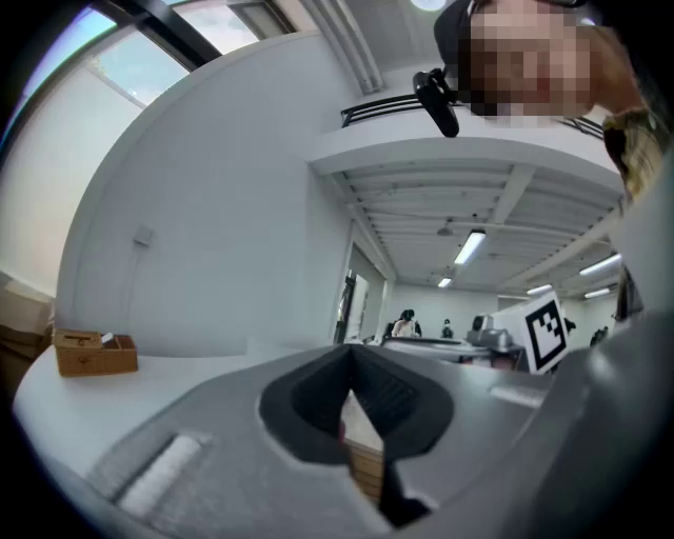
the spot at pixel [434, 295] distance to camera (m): 4.716
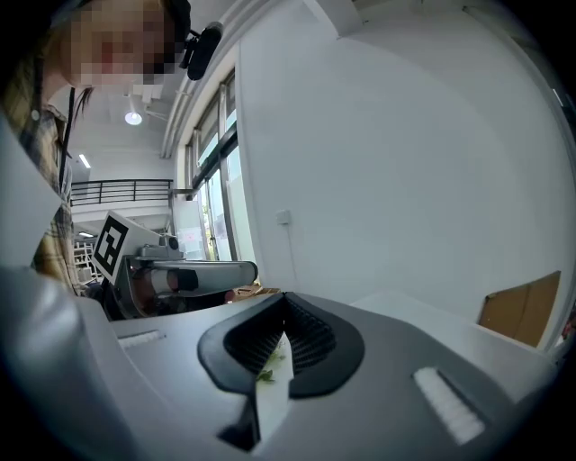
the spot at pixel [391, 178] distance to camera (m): 0.494
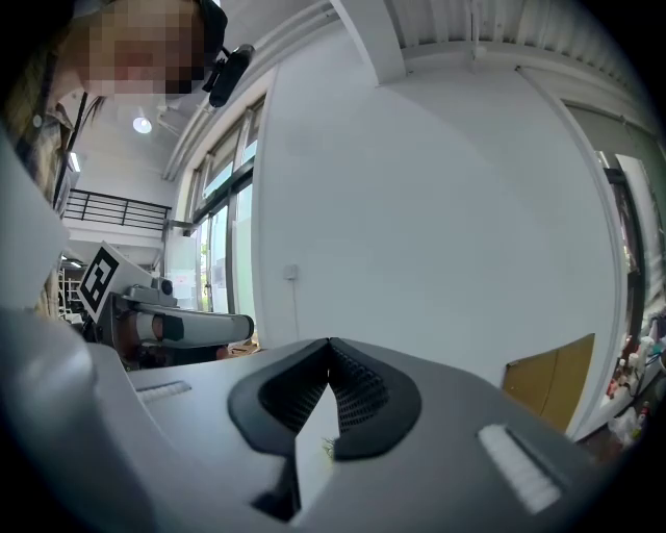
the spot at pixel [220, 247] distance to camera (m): 2.078
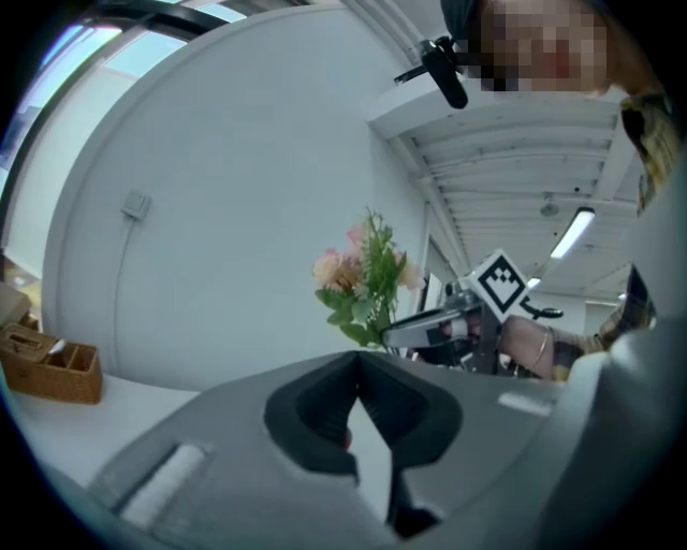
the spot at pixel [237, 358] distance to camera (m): 0.546
